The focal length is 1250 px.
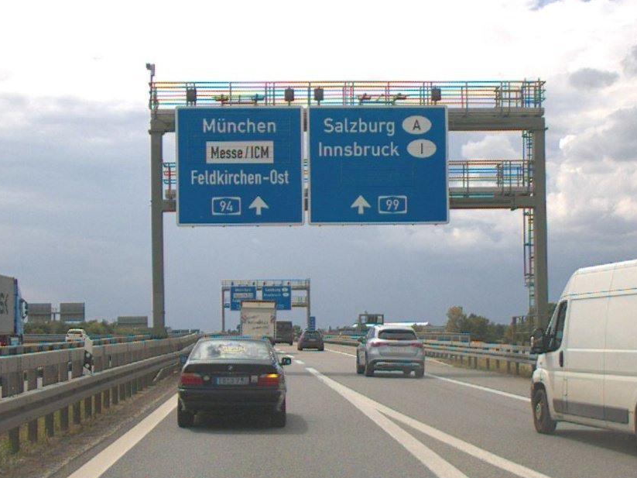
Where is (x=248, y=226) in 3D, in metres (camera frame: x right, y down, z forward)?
(-2.60, -0.45, 46.87)

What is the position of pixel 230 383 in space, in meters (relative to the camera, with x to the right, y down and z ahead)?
(-1.26, 1.94, 17.66)

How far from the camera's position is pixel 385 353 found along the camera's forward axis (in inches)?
1539

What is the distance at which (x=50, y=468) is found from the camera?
13.7 meters

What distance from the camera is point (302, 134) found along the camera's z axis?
4711 centimetres

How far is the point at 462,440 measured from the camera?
17104 millimetres

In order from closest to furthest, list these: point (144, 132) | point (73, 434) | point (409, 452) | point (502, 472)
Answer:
point (502, 472) → point (409, 452) → point (73, 434) → point (144, 132)

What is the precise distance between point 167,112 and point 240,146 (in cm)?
304

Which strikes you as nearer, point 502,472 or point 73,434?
point 502,472

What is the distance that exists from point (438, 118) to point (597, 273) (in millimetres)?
30699

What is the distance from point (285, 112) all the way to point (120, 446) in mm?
32106

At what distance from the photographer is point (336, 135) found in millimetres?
47181

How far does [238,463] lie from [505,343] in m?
33.5

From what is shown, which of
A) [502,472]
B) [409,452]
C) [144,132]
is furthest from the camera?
[144,132]

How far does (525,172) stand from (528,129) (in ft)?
5.13

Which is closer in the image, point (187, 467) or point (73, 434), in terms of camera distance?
point (187, 467)

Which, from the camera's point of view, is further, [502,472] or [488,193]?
[488,193]

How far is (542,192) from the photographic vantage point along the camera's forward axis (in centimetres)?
4799

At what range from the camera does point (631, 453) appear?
1581cm

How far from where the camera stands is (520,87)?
49.3 meters

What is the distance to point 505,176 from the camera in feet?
157

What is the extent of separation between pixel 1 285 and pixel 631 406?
5056cm

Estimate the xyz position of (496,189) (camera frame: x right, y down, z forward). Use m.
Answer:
(6.79, -1.80, 47.92)
